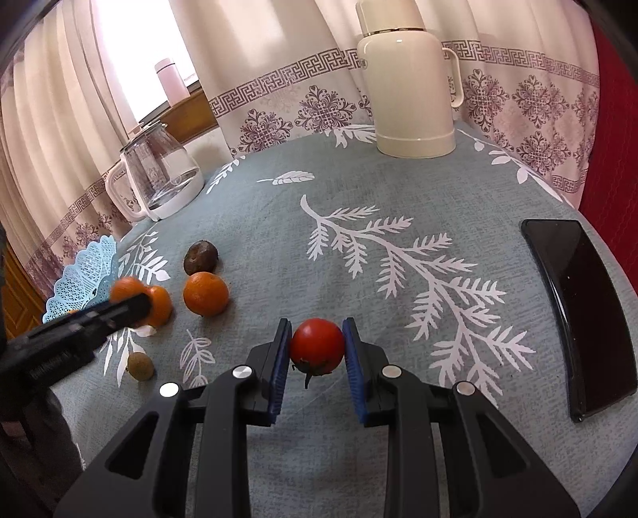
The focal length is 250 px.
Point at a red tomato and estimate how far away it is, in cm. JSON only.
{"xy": [318, 344], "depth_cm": 10.3}
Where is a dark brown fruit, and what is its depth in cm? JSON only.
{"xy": [202, 256], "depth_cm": 23.5}
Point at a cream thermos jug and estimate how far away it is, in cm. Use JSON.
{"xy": [402, 60], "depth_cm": 20.8}
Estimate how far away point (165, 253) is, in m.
0.31
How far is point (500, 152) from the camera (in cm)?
24.1
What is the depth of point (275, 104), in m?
0.49
